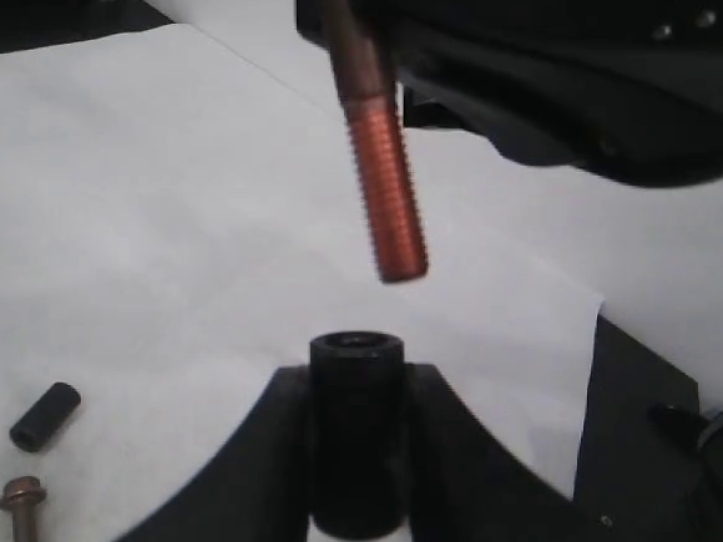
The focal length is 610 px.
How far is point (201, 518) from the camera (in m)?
0.07
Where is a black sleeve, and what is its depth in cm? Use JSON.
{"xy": [358, 360], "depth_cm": 10.5}
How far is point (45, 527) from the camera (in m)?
0.29
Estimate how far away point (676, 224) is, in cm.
59.3
